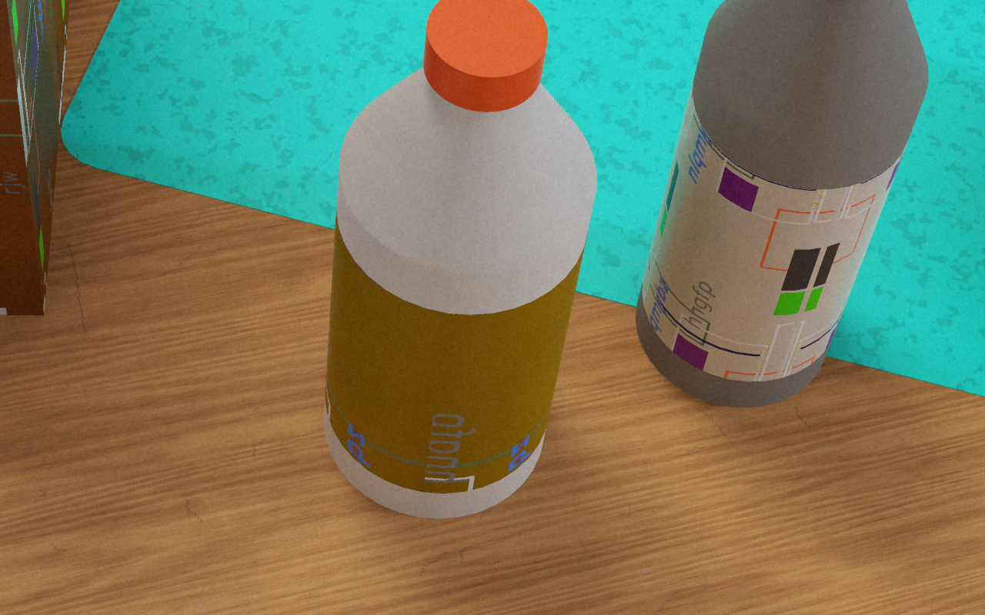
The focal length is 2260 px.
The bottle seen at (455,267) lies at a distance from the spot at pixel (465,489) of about 11.1 cm.
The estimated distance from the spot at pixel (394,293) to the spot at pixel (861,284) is 21.2 cm.
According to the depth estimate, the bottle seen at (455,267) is 57.7 cm from the camera.
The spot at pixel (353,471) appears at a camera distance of 67.7 cm.
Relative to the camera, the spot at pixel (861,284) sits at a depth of 74.5 cm.
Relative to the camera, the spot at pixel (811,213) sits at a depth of 63.1 cm.
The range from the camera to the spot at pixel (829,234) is 64.1 cm.
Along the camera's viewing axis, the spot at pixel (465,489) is 66.7 cm out.
